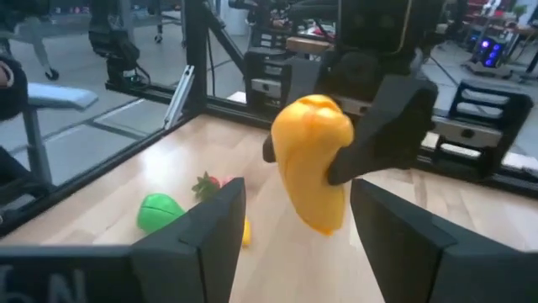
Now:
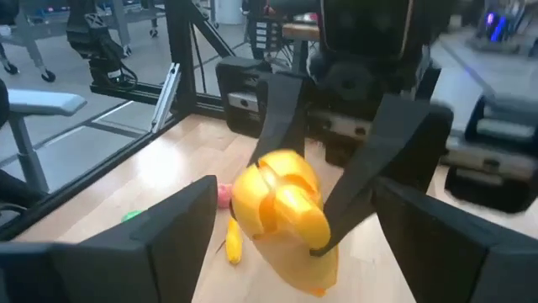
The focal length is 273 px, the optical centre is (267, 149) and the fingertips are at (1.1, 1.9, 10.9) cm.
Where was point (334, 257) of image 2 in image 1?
[341, 196]
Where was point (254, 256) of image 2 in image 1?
[260, 235]
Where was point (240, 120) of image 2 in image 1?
[260, 105]
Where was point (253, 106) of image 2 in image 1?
[273, 90]
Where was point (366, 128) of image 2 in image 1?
[367, 107]
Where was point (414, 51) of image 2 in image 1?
[409, 48]
